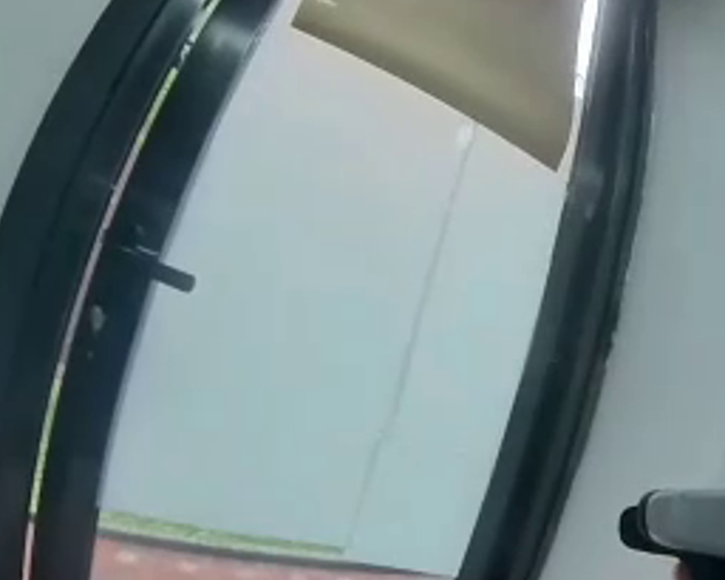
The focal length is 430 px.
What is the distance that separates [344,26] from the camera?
2.304ft

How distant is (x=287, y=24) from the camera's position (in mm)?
676

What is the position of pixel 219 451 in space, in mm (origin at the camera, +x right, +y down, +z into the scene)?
(-211, 228, 570)

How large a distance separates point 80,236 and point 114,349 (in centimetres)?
16.2

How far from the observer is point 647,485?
1.932ft

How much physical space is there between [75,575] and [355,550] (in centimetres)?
44.9

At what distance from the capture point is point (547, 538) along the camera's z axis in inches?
27.04

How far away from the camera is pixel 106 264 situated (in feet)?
1.768

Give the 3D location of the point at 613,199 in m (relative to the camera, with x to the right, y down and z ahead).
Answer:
(0.523, -0.210, 0.840)

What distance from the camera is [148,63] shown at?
50.3 centimetres

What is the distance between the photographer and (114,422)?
0.523 m

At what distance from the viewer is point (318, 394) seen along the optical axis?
632mm

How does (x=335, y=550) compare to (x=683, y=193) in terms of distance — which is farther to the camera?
(x=683, y=193)

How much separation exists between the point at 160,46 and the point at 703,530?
0.699 m

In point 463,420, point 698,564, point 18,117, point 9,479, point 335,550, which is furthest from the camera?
point 463,420

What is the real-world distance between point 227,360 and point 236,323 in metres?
0.054

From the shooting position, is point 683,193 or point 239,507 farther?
point 683,193

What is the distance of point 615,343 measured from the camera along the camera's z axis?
76.9 cm

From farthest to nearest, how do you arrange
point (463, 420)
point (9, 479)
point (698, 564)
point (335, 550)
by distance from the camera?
point (463, 420) → point (335, 550) → point (9, 479) → point (698, 564)

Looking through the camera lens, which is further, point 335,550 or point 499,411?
point 499,411

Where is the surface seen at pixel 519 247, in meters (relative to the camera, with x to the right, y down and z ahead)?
(0.295, -0.087, 0.793)

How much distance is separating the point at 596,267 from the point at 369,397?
1.760 feet

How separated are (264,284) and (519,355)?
0.479m
